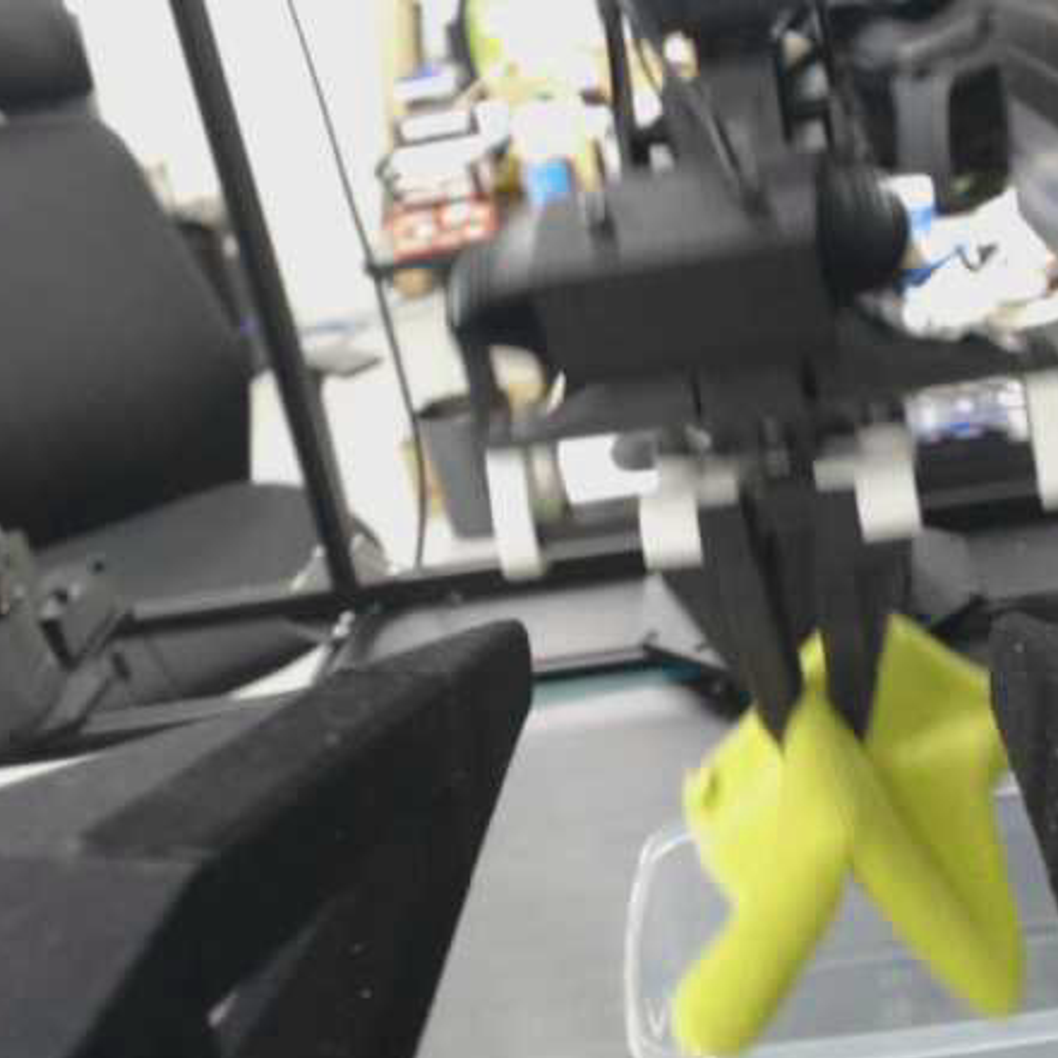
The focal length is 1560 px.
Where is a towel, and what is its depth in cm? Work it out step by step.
Pixel: (848, 828)
Endpoints: (696, 846), (997, 822)
Span in pixels = √((997 − 696)² + (846 − 822)²) = 302 px
True span ≈ 6.8 cm
Depth = focal length × true span ÷ span in pixels = 1560 × 6.8 ÷ 302 = 35.1 cm
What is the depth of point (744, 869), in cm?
33.9
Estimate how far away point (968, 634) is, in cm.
76.3
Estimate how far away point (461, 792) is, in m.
0.135
